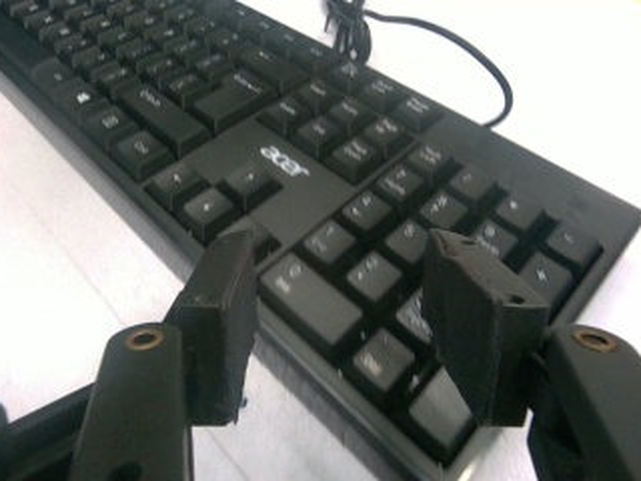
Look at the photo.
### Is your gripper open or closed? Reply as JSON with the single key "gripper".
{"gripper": "open"}

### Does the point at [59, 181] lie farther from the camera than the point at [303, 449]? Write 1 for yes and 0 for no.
1

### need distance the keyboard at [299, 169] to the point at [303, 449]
0.099 m.

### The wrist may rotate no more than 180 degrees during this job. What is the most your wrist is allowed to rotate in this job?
180 degrees

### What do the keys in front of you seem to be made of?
Black plastic

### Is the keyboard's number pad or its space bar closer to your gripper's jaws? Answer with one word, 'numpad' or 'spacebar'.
Numpad

